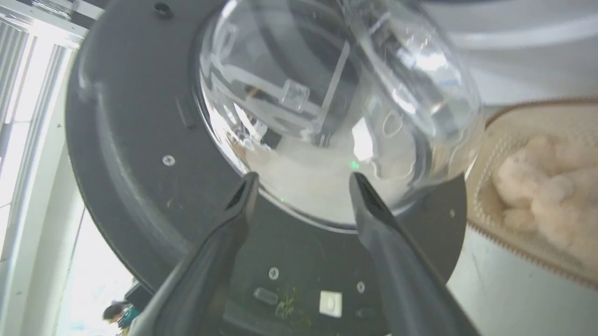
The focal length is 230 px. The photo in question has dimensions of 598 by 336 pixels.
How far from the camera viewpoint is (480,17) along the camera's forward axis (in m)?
0.301

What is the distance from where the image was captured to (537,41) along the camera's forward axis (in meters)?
0.270

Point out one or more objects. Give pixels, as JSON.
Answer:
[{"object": "bowl", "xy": [337, 93]}]

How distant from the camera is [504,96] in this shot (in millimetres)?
373
